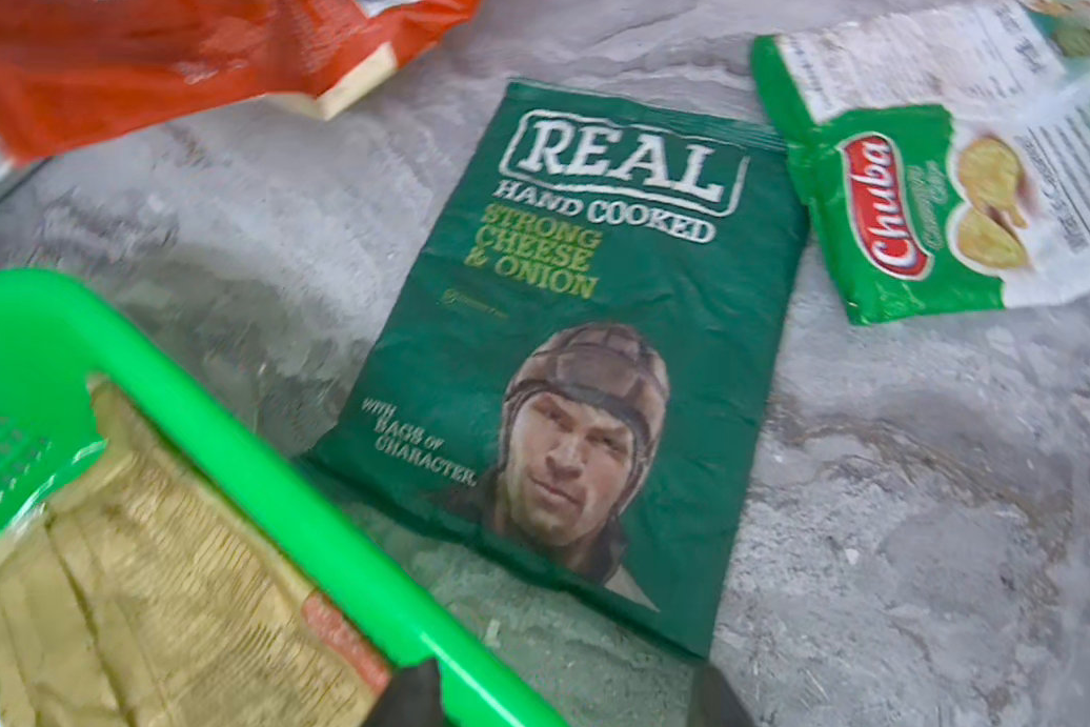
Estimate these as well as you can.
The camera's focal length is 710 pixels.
> A vertical line starts at the photo's centre and slides sideways. To cross the orange-red bag located at [87, 51] before reaching a side edge, which way should it slide, left or right?
left
> Suppose you stand behind the camera facing the same way. Which shoulder, right or left, is the orange-red bag located at [87, 51] farther from?
right
